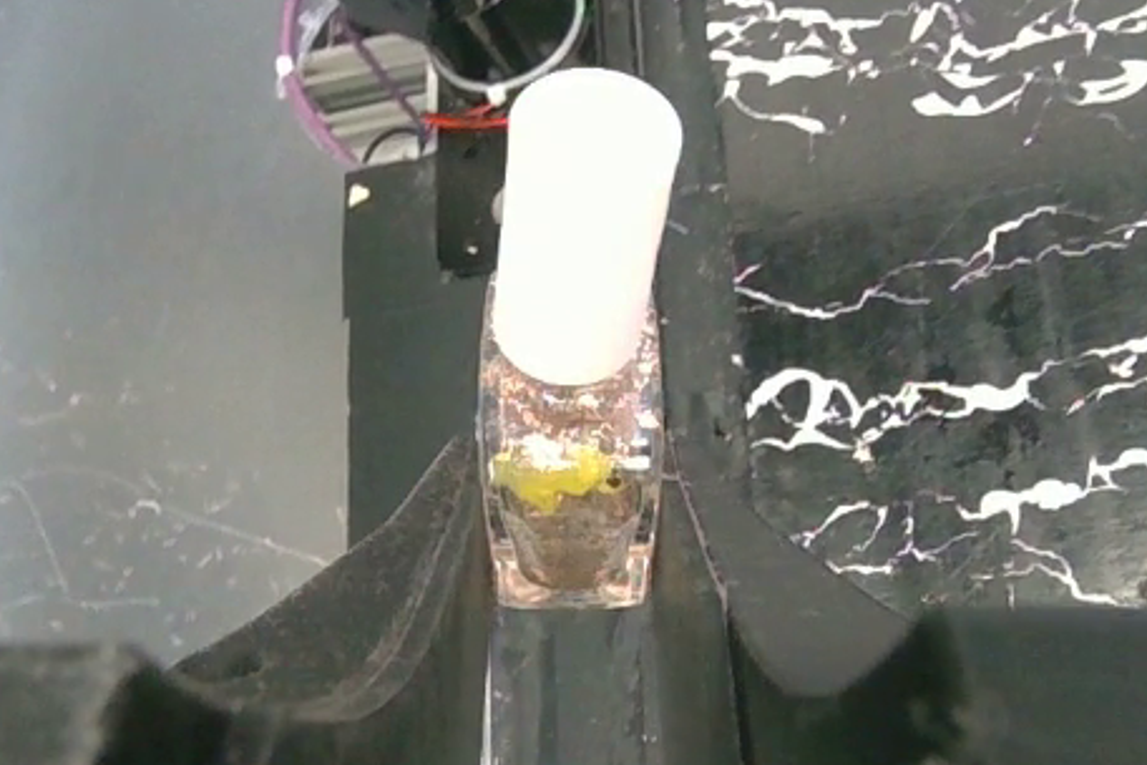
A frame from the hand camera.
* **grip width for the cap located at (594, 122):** 0.015m
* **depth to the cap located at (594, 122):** 0.096m
